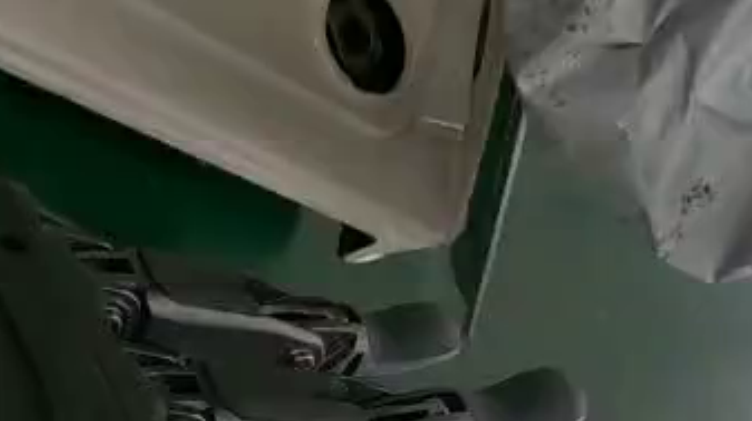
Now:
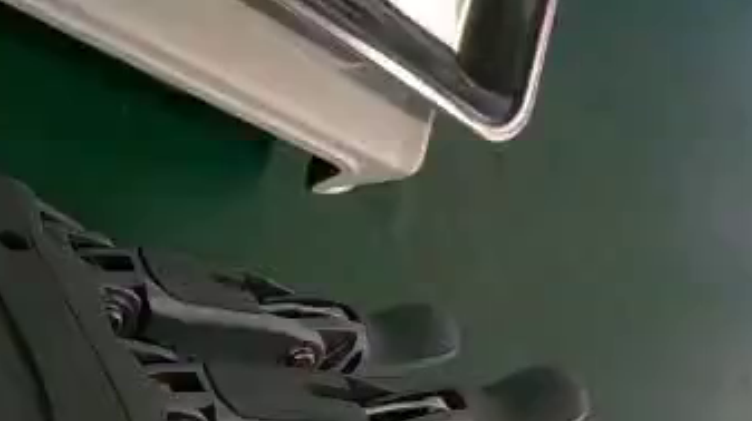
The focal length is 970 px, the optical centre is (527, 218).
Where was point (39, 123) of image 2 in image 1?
[70, 200]
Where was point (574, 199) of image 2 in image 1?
[597, 252]
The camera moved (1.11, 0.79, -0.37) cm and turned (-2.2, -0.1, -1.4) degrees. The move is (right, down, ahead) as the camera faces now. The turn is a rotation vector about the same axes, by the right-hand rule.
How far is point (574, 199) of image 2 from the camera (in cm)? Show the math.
Same point in image 1: (597, 252)
Lens distortion: small
With the camera's turn undone = (597, 252) rotated by (2.2, 0.1, 1.4) degrees = (598, 216)
Disparity in x = 598 - 574 = 24 px
Pixels from centre = 598 - 527 = 71 px
Depth = (focal length * move right - pixels from centre * move ahead) / disparity = (970 * 1.11 - 71 * (-0.37)) / 24 = (1076.7 - (-26.27)) / 24 = 1102.97 / 24 = 46.0 cm
